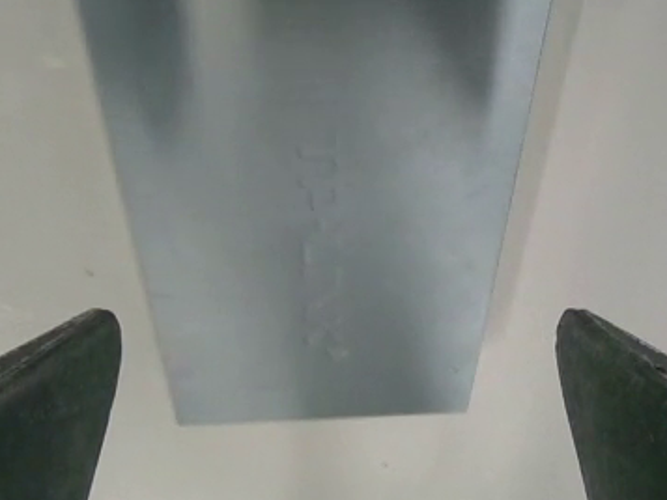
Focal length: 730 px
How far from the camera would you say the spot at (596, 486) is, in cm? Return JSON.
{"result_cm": 12.7}
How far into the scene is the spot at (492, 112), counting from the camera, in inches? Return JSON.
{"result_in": 6.8}
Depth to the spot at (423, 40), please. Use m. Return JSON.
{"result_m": 0.159}
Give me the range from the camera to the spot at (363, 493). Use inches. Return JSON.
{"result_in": 13.5}
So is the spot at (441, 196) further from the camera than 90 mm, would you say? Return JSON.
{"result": true}
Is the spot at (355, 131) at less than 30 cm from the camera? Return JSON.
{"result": true}
